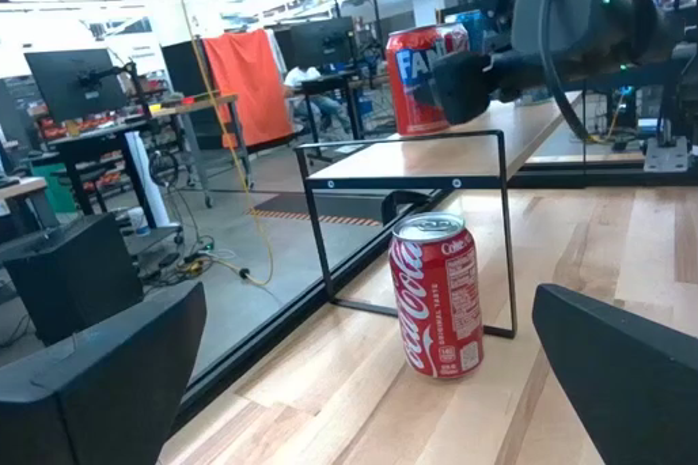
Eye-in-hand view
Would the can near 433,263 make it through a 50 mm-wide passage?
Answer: nope
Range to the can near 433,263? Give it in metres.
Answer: 0.317 m
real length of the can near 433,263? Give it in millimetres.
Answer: 130 mm
